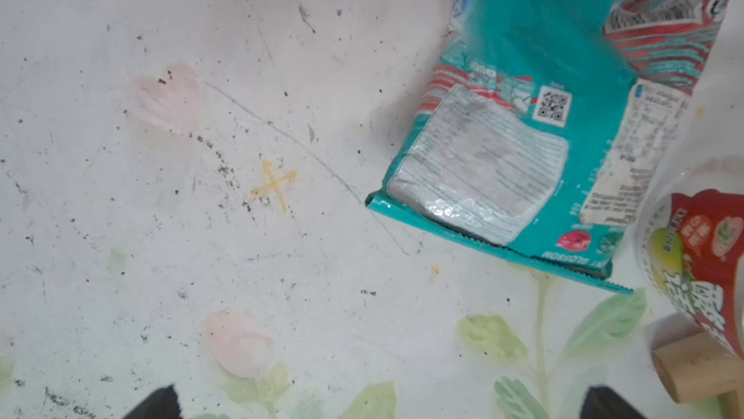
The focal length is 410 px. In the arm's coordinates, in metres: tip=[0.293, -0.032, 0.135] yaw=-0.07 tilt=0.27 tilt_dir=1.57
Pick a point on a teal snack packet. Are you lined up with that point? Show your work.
Teal snack packet: pixel (535, 85)
Spot straight below the gripper: (389, 224)
Offset right in the image: about 0.056 m
Offset up in the image: about 0.068 m
Image right, in the arm's axes = (cos(yaw), sin(yaw)) = (cos(-0.07), sin(-0.07)) = (0.998, -0.070)
Image up, in the arm's axes = (-sin(yaw), cos(yaw)) = (0.070, 0.998)
Move = offset right * image right + offset up * image up = 0.056 * (0.998, -0.070) + 0.068 * (0.070, 0.998) = (0.061, 0.064) m
Goal = tip + move = (0.293, -0.032) + (0.061, 0.064) = (0.354, 0.032) m
Length of the move = sqrt(0.061^2 + 0.064^2) = 0.088 m
Lined up (within 0.02 m)? 0.088 >= 0.02, so no
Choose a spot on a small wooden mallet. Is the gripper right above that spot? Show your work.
Small wooden mallet: pixel (696, 375)
Spot straight below the gripper: (389, 224)
Offset right in the image: about 0.157 m
Offset up in the image: about -0.066 m
Image right, in the arm's axes = (cos(yaw), sin(yaw)) = (cos(-0.07), sin(-0.07)) = (0.998, -0.070)
Image up, in the arm's axes = (-sin(yaw), cos(yaw)) = (0.070, 0.998)
Move = offset right * image right + offset up * image up = 0.157 * (0.998, -0.070) + (-0.066) * (0.070, 0.998) = (0.152, -0.077) m
Goal = tip + move = (0.293, -0.032) + (0.152, -0.077) = (0.445, -0.109) m
Length of the move = sqrt(0.152^2 + (-0.077)^2) = 0.170 m
Lined up (within 0.02 m)? 0.170 >= 0.02, so no
